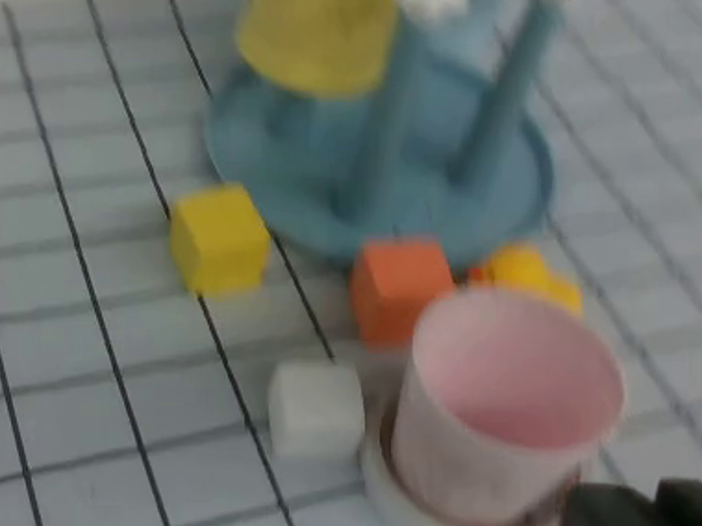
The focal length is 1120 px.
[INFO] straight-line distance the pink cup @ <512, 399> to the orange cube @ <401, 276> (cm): 7.2
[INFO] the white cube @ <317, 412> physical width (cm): 3.7
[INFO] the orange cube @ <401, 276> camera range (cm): 49.4
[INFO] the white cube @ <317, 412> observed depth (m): 0.449
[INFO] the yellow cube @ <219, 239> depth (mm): 494
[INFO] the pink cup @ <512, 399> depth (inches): 18.2
